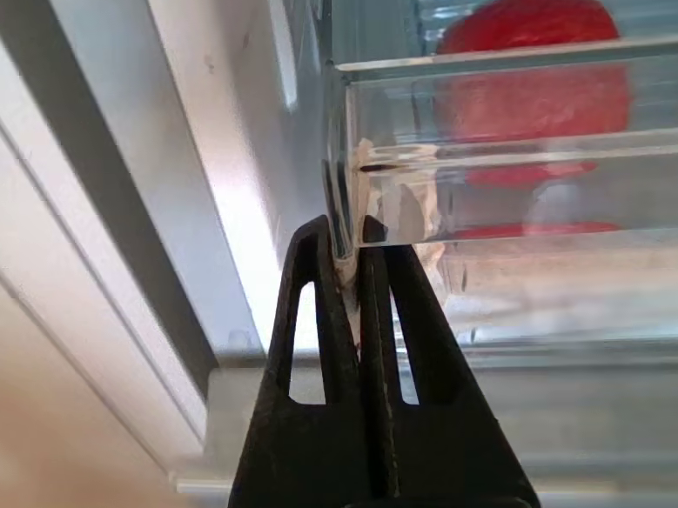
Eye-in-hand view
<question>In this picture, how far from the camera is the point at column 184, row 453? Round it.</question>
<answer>The camera is separated from the point at column 184, row 453 by 46 centimetres.</answer>
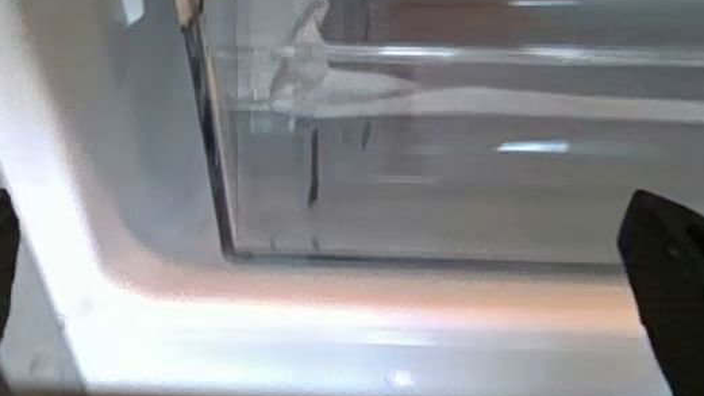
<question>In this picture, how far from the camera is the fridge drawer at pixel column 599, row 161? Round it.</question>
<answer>The camera is separated from the fridge drawer at pixel column 599, row 161 by 29 centimetres.</answer>
